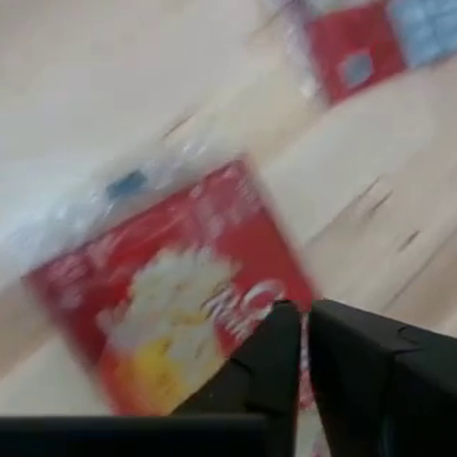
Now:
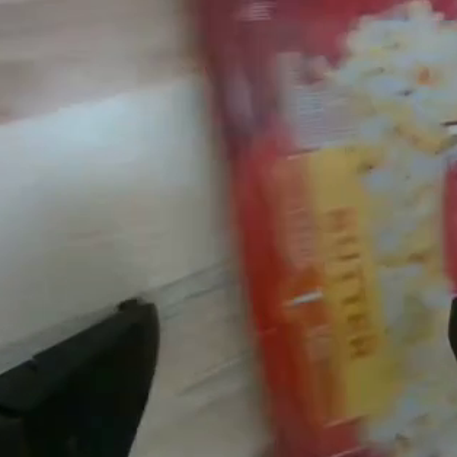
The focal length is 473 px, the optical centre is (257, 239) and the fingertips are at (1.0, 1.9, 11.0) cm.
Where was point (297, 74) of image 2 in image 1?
[110, 319]
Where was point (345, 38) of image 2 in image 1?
[129, 290]
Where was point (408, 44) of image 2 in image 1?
[163, 276]
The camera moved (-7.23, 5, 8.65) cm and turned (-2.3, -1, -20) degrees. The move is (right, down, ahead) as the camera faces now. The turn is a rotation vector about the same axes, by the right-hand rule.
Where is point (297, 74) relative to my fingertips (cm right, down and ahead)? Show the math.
Same point in image 1: (110, 319)
Lens distortion: small
With the camera's turn undone = (110, 319) rotated by (2.3, 1, 20) degrees = (104, 247)
Parallax in x = 104 - 297 = -193 px
Pixels from centre = 104 - 257 = -153 px
Depth = (focal length * move right - pixels from centre * move ahead) / parallax = (473 * (-7.23) - (-153) * 8.65) / (-193) = (-3419.79 - (-1323.45)) / (-193) = -2096.34 / (-193) = 10.9 cm
Right of the camera = (x - centre x) * depth / focal length = (297 - 257) * 10.9 / 473 = 0.9 cm
Down from the camera = (y - centre y) * depth / focal length = (74 - 239) * 10.9 / 473 = -3.8 cm
Offset = (right, down, depth) - fingertips = (0.9, -3.8, 10.9) - (1.0, 1.9, 11.0) = (-0.1, -5.7, -0.1) cm
Between the fingers? no
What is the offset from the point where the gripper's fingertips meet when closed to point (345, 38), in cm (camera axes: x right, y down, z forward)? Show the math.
Same point in image 1: (129, 290)
Lens distortion: small
With the camera's turn undone = (129, 290) rotated by (2.3, 1, 20) degrees = (131, 226)
Parallax in x = 131 - 345 = -214 px
Pixels from centre = 131 - 257 = -126 px
Depth = (focal length * move right - pixels from centre * move ahead) / parallax = (473 * (-7.23) - (-126) * 8.65) / (-214) = (-3419.79 - (-1089.9)) / (-214) = -2329.89 / (-214) = 10.9 cm
Right of the camera = (x - centre x) * depth / focal length = (345 - 257) * 10.9 / 473 = 2.0 cm
Down from the camera = (y - centre y) * depth / focal length = (38 - 239) * 10.9 / 473 = -4.6 cm
Offset = (right, down, depth) - fingertips = (2.0, -4.6, 10.9) - (1.0, 1.9, 11.0) = (1.0, -6.5, -0.1) cm
Between the fingers? no
